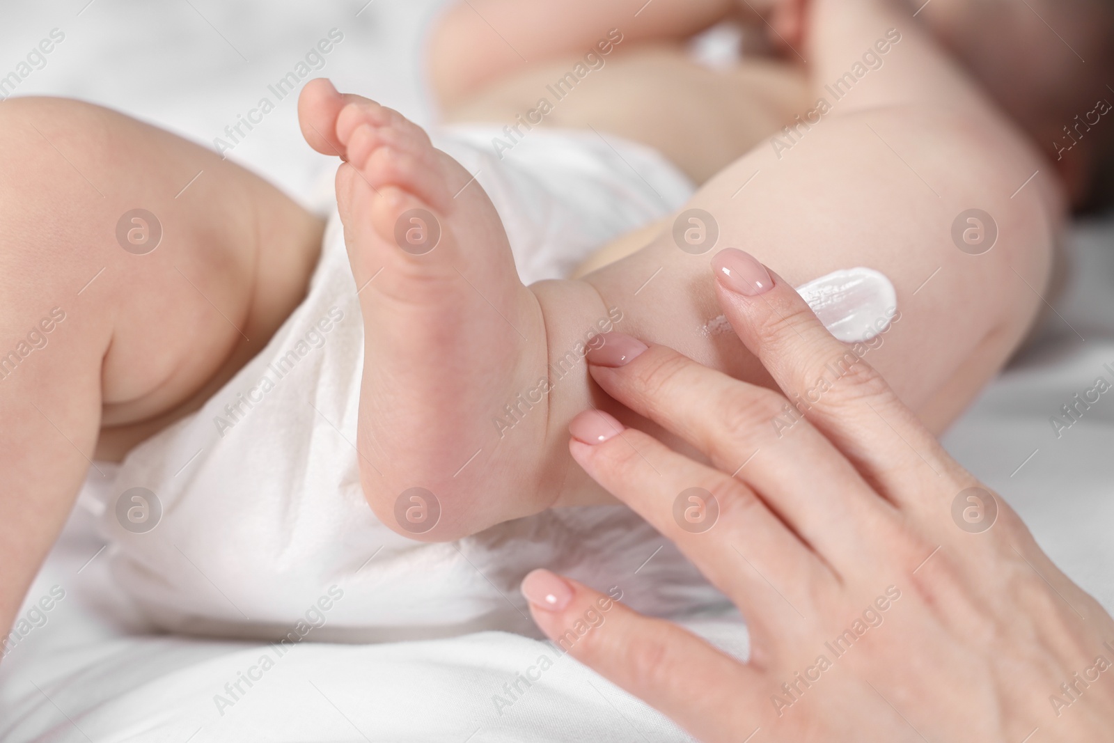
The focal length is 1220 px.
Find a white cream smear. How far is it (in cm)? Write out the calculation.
Position in the image: (841, 306)
Opposite edges: (701, 328), (897, 296)
Apparent span = √((897 − 701)² + (328 − 296)²) = 199 px
Physical span ≈ 4.9 cm
Depth = focal length × physical span / apparent span = 1220 × 4.9 / 199 = 30.0 cm
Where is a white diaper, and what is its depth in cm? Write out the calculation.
Position in the image: (301, 453)
Opposite edges: (167, 627), (688, 191)
Apparent span = √((688 − 167)² + (627 − 191)²) = 679 px
Physical span ≈ 17.3 cm
Depth = focal length × physical span / apparent span = 1220 × 17.3 / 679 = 31.1 cm
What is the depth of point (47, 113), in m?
0.276
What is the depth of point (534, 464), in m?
0.273
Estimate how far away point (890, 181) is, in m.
0.315
